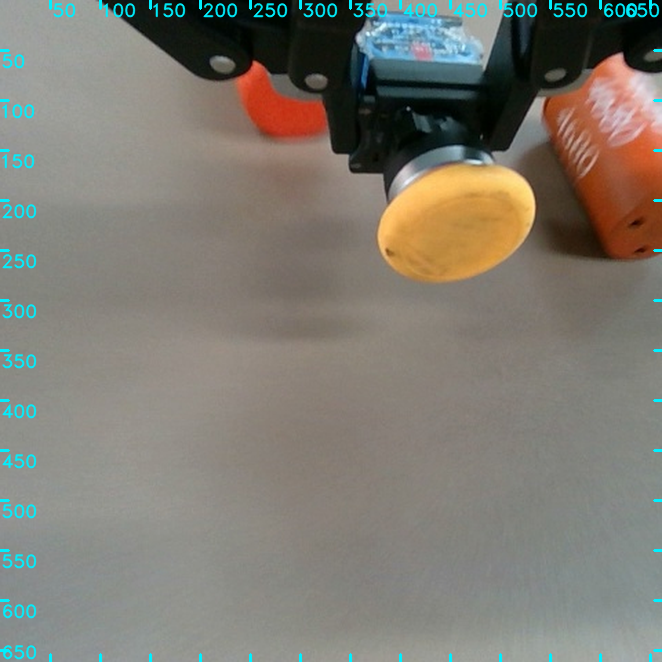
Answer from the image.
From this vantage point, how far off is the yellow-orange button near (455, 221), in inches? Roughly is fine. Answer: ~5 in
